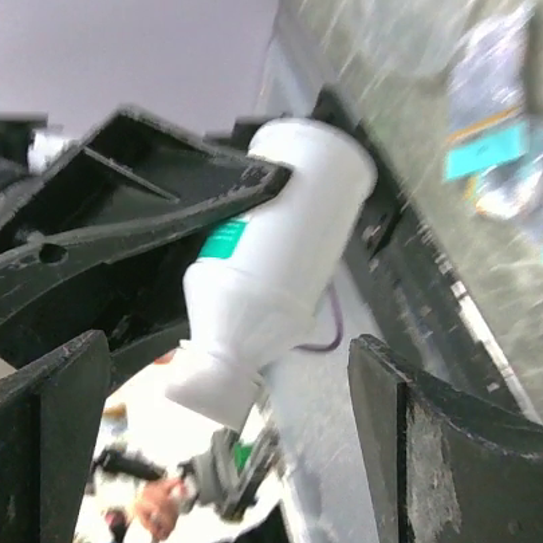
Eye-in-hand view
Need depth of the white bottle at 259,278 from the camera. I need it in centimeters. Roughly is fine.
15 centimeters
